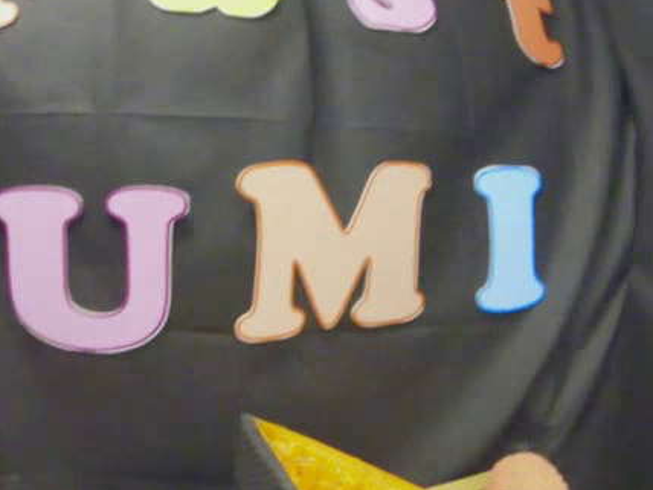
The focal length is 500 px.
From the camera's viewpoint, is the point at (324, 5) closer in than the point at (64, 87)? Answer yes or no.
No.
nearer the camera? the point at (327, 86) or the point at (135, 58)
The point at (135, 58).
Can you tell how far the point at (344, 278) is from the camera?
About 855 millimeters.
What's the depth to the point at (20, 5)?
About 677 millimeters.
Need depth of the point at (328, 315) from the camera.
About 847 millimeters.
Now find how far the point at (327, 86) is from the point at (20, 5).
About 586 millimeters.
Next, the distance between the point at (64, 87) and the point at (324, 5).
About 527 millimeters.
